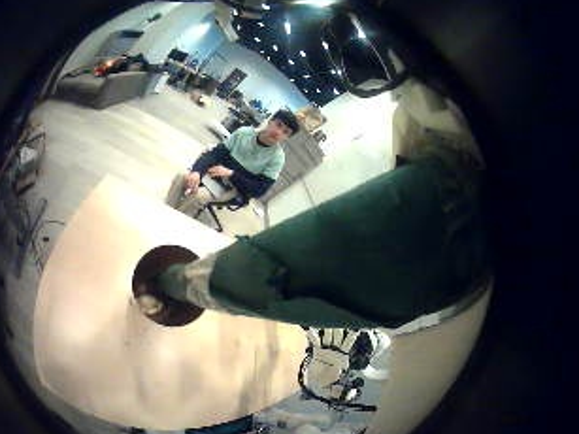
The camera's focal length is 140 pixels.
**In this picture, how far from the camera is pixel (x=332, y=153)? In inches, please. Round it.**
about 87 inches

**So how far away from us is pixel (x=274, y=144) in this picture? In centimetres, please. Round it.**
about 83 centimetres

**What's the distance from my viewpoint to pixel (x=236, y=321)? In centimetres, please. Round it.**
about 40 centimetres

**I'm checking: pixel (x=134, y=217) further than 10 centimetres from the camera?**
yes

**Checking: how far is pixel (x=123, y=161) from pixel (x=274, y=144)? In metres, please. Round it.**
about 1.37 metres

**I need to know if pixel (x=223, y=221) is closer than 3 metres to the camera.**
yes

